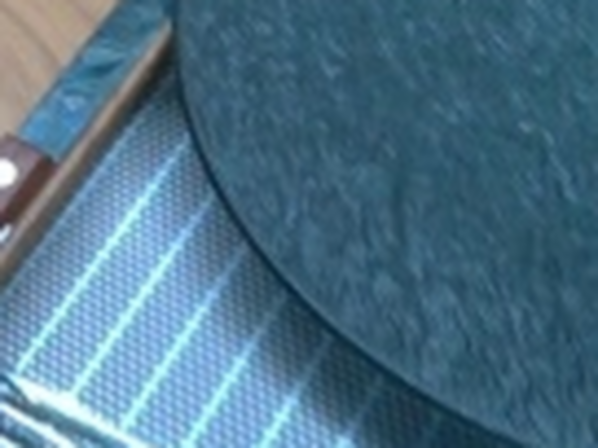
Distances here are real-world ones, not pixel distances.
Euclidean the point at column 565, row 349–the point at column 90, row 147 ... 0.105 meters.
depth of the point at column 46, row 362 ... 0.191 meters.
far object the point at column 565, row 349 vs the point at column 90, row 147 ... The point at column 90, row 147.
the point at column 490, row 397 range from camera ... 0.168 meters.
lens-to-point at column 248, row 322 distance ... 0.196 meters.
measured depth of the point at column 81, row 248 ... 0.204 meters.
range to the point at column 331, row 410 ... 0.187 meters.
